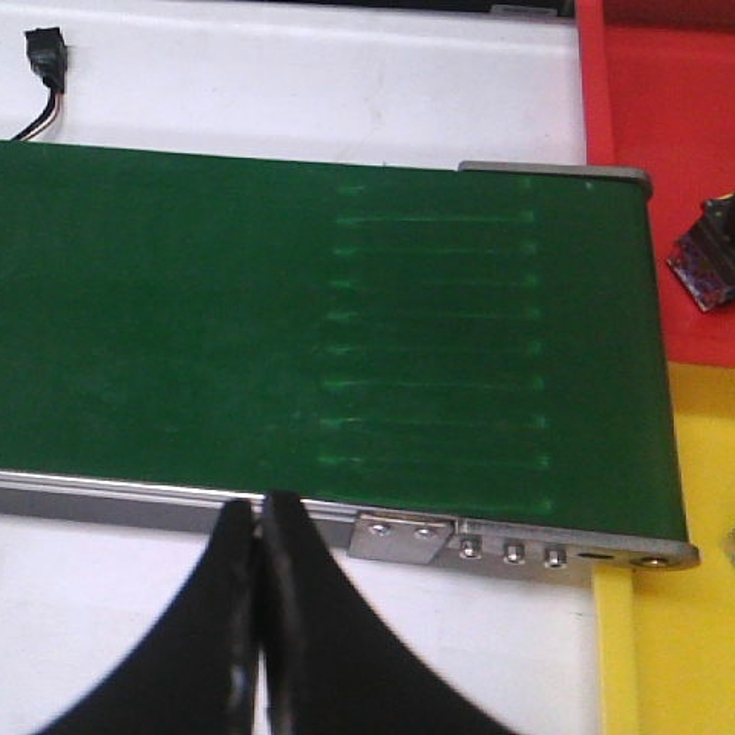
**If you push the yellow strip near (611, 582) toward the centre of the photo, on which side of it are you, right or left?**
Right.

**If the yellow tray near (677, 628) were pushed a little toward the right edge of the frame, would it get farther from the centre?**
Yes.

